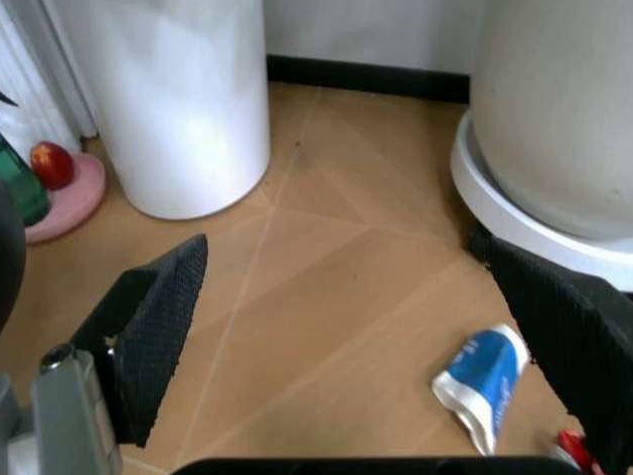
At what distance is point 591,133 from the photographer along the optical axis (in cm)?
38.4

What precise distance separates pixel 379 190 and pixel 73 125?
0.700 meters

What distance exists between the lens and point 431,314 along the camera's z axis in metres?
0.503

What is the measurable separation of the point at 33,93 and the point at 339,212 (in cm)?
63.8

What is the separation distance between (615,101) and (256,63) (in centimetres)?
50.3

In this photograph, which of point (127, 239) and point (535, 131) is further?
point (127, 239)

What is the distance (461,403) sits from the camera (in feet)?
1.278

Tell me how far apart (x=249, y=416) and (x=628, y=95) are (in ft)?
1.697

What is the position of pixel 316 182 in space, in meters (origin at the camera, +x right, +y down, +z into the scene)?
(0.000, -0.086, 0.683)

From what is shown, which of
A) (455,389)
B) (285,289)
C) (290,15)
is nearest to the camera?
(455,389)

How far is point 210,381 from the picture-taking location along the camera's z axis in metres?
0.447

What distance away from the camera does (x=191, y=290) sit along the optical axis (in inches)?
4.16

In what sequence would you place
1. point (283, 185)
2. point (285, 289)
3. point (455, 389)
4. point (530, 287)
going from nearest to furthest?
1. point (530, 287)
2. point (455, 389)
3. point (285, 289)
4. point (283, 185)

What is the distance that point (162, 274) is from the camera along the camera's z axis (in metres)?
0.089

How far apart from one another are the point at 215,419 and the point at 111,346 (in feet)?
1.295

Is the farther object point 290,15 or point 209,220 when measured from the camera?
point 290,15

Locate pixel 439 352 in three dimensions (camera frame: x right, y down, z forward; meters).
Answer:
(0.176, 0.124, 0.469)

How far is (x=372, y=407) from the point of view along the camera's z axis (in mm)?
427

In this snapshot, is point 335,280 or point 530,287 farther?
point 335,280

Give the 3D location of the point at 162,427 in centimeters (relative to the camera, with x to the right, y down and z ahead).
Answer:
(-19.9, 18.4, 41.4)

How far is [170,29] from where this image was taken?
1.483 feet

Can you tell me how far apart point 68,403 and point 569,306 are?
0.119 metres

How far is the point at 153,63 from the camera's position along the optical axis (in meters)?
0.467
